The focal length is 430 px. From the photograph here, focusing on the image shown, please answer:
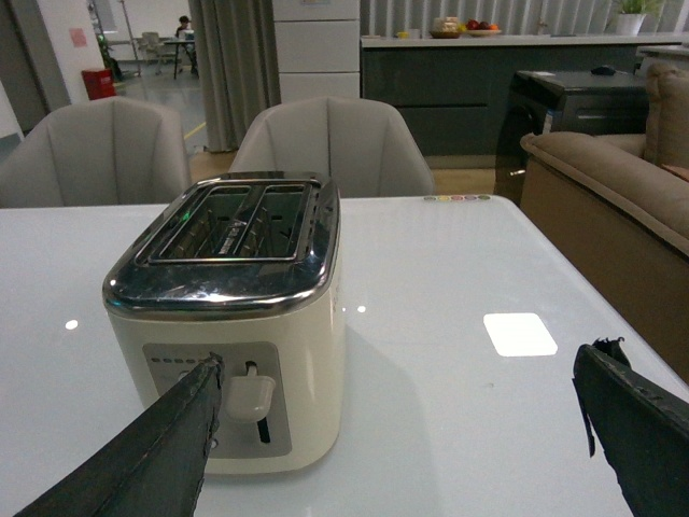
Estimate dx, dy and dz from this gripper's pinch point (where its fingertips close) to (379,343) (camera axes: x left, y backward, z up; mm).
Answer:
(-32, -399, -70)

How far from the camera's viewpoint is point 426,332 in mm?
514

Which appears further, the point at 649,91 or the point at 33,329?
the point at 649,91

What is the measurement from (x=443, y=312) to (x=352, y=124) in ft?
2.057

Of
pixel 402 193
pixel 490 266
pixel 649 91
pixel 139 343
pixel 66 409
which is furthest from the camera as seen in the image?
pixel 649 91

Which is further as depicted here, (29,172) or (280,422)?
(29,172)

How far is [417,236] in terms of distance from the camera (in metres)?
0.728

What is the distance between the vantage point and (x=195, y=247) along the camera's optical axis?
346 mm

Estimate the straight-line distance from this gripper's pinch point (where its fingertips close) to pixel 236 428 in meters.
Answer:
0.226

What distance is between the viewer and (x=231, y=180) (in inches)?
16.93

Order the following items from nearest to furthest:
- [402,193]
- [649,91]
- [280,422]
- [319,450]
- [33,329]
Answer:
[280,422], [319,450], [33,329], [402,193], [649,91]

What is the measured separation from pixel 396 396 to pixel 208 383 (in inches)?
14.30

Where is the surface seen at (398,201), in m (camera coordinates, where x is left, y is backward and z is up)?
(-0.106, -0.853, 0.123)

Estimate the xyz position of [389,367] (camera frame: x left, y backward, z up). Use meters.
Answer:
(-0.048, -0.465, -0.113)

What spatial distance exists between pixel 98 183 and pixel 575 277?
1080mm

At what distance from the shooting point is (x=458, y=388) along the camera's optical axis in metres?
0.439

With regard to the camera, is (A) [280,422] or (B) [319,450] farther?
(B) [319,450]

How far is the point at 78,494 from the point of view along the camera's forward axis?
6.2cm

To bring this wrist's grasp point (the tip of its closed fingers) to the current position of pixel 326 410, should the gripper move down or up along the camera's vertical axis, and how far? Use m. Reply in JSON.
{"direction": "down", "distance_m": 0.088}

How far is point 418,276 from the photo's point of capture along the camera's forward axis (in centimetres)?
62.1

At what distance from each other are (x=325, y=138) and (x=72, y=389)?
77.1cm

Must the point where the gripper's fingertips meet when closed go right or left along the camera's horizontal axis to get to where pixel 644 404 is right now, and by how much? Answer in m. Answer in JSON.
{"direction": "right", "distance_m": 0.047}

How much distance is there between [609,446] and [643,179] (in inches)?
51.13

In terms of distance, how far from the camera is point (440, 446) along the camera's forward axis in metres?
0.381

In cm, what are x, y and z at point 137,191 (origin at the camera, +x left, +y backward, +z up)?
(51.4, -105.3, 17.9)

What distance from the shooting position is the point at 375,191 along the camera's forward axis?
3.397ft

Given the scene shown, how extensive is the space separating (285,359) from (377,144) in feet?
2.719
